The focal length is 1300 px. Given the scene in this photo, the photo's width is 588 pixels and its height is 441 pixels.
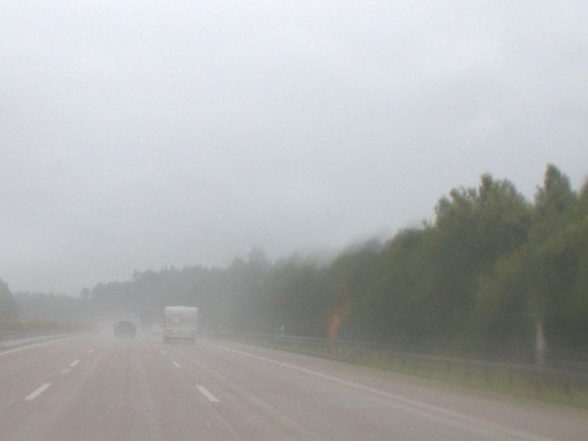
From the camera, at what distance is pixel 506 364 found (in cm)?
2937

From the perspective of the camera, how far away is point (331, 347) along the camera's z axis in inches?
2380

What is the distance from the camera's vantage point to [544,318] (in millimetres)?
29048

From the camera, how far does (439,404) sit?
77.1 ft

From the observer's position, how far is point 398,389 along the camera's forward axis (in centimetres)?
2784

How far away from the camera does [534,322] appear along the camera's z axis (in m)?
29.1

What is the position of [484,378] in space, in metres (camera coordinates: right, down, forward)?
(4.52, 3.60, 31.47)

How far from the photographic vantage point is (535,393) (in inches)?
1085

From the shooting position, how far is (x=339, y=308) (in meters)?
63.9

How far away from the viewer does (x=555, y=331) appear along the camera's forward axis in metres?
29.2
